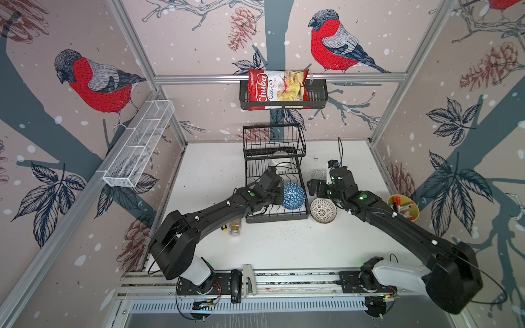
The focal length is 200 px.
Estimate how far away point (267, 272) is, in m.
0.78
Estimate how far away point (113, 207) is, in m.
0.73
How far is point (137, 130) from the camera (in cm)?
79.2
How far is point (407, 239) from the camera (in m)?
0.47
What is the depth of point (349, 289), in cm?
73.1
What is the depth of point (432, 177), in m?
0.82
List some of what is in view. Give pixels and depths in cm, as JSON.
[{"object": "aluminium base rail", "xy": [244, 292], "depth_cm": 70.7}, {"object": "red cassava chips bag", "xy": [263, 85], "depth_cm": 88.8}]
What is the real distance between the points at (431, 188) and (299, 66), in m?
0.78
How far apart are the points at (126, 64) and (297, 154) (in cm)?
77.5
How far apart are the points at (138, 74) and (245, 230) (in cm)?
83.2
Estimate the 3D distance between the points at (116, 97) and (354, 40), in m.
0.99
